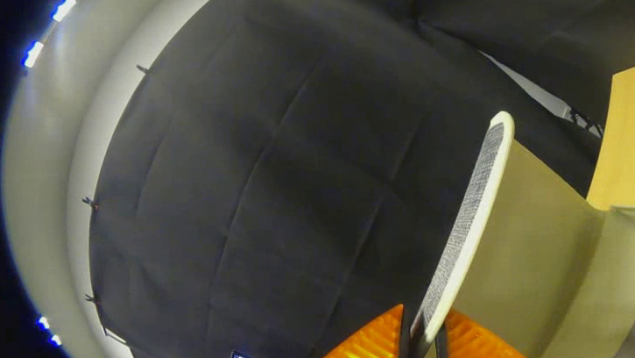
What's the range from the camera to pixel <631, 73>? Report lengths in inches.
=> 11.9 in
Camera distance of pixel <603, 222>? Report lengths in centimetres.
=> 16.2 cm
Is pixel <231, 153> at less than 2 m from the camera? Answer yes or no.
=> yes
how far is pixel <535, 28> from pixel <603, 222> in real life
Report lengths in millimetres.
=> 665 mm
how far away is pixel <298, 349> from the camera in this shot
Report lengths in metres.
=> 0.820 m
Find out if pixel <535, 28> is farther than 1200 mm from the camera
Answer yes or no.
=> no
